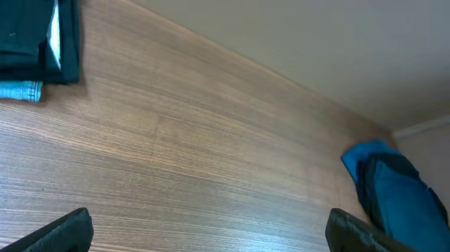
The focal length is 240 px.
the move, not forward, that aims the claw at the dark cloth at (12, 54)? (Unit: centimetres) Move 23.3 cm left and 3.3 cm up.
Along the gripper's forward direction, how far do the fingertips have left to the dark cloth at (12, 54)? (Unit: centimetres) 22.2 cm forward.
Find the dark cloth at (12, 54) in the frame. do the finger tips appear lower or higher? The finger tips are lower in the frame.
